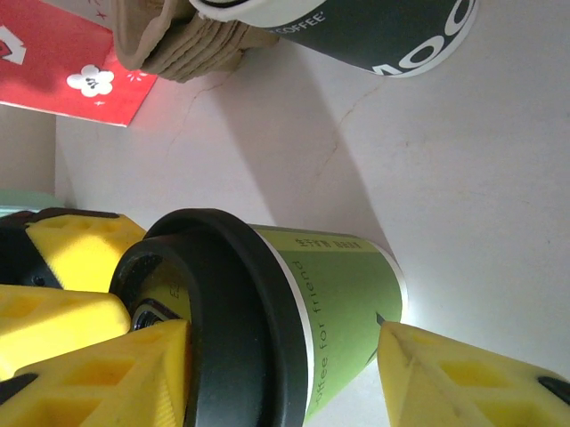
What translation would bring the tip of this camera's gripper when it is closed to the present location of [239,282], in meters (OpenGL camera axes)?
(-0.013, 0.015, 0.000)

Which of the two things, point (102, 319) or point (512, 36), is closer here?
point (102, 319)

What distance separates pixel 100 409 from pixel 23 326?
66 mm

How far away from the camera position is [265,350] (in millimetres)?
90

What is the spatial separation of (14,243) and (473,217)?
20.8cm

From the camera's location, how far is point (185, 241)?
4.01 inches

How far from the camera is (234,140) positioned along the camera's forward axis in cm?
26.7

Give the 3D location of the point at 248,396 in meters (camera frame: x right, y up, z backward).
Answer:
(-0.009, -0.045, -0.086)

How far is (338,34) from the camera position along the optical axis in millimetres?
120

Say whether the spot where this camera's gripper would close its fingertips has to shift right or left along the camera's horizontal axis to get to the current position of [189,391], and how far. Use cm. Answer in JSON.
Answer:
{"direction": "left", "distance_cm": 2.4}

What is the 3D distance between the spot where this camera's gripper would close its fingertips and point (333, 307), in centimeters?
2.3

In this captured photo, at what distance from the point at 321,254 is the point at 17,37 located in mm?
293

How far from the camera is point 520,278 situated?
14.4 cm

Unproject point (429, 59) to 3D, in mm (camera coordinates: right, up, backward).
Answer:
(66, 70, -157)

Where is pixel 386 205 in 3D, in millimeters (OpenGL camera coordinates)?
(54, 4, -184)

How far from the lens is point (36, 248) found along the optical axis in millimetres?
158

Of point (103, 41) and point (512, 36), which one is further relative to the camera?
point (103, 41)

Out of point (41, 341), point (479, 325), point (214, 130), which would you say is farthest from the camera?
point (214, 130)

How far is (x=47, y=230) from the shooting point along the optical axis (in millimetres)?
155

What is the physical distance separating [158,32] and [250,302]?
0.159m

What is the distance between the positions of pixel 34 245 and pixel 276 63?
0.588ft

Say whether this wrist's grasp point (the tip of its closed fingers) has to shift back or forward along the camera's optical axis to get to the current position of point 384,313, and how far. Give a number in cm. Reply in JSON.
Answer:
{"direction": "forward", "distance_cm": 4.9}

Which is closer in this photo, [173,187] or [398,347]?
[398,347]

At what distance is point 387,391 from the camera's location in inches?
3.43

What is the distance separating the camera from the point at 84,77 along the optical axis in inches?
12.18

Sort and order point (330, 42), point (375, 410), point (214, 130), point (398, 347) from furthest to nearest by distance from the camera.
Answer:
point (214, 130) → point (375, 410) → point (330, 42) → point (398, 347)

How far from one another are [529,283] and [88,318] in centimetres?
16.6
